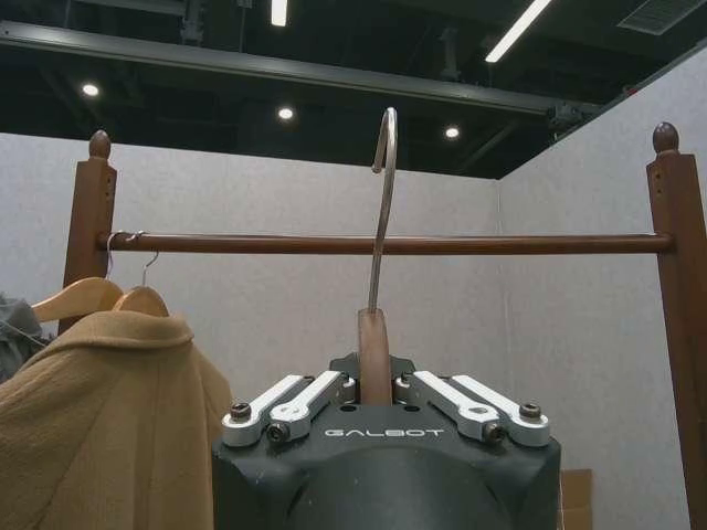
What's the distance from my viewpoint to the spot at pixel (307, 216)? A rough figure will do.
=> 7 ft
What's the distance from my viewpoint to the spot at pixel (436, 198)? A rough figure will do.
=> 8 ft
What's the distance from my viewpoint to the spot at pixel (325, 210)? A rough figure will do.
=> 7 ft
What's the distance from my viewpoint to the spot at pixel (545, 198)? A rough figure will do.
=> 7 ft
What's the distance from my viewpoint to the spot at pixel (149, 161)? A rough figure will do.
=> 7 ft
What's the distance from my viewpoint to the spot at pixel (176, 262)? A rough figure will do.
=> 7 ft
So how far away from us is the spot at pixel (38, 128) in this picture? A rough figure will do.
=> 16 ft
